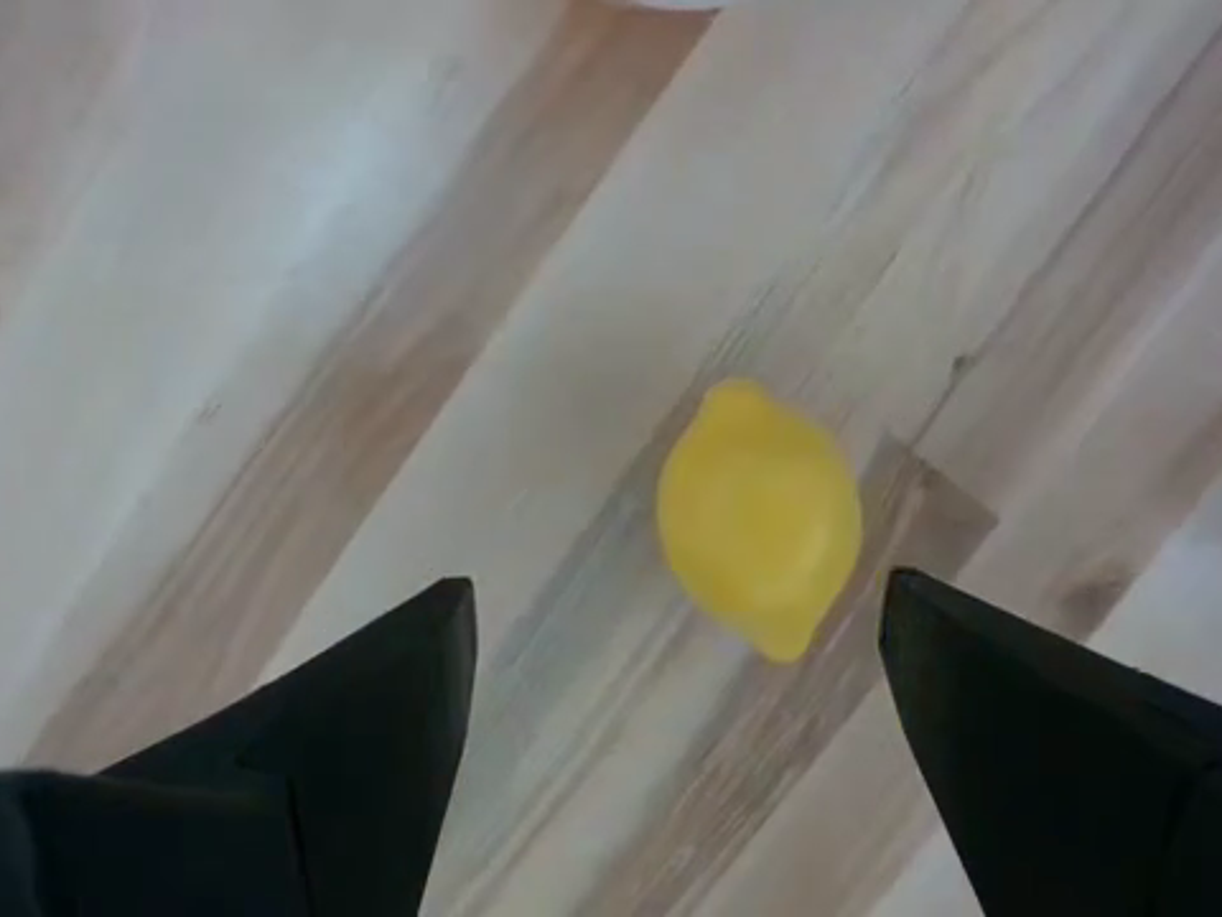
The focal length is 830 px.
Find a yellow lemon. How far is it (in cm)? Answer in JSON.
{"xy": [757, 485], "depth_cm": 16.0}
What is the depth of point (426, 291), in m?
0.184
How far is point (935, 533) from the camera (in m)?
0.210
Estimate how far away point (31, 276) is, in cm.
17.4
